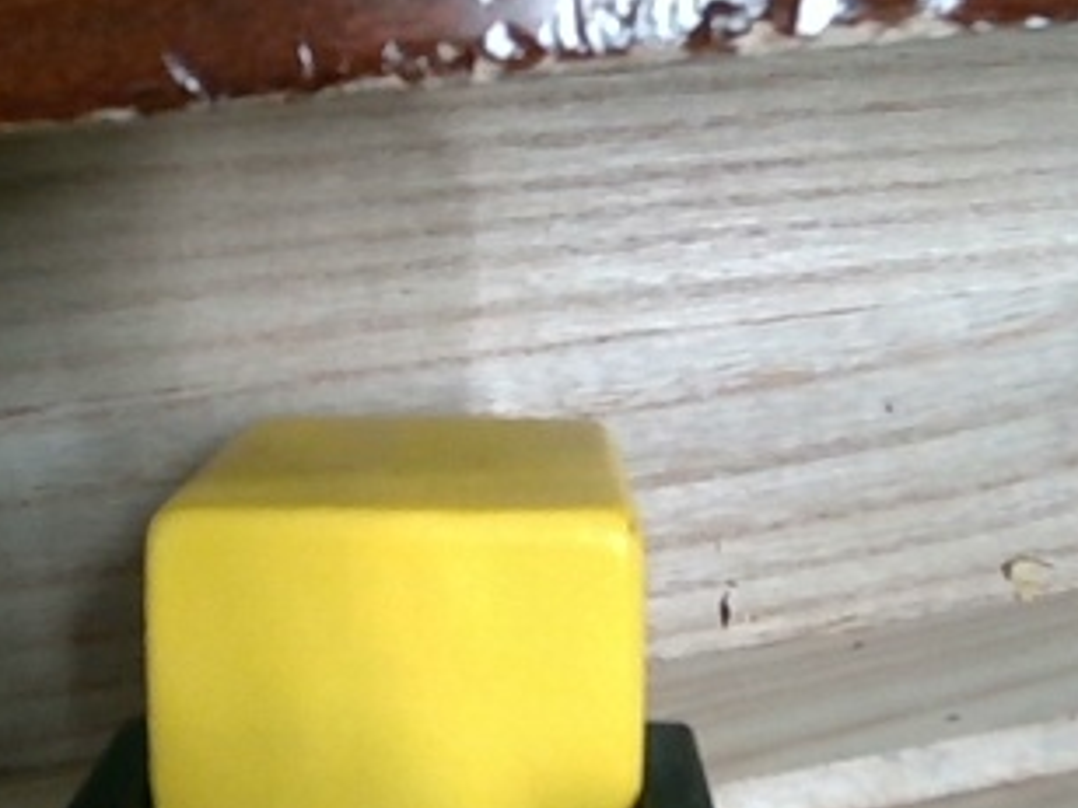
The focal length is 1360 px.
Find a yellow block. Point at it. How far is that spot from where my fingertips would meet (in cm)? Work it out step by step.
Where the fingertips would meet: at (413, 799), depth ≈ 16.4 cm
Yellow block: at (397, 599), depth ≈ 13.2 cm
Forward = object depth − fingertip depth = 13.2 − 16.4 = -3.2 cm
Right of the fingertips ≈ 0.1 cm
Down from the fingertips ≈ -3.1 cm
Distance = √(forward² + right² + down²) = √((-3.2)² + 0.1² + (-3.1)²) = 4.5 cm
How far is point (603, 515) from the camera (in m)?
0.134
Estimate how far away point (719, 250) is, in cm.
21.7
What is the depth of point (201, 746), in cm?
13.2
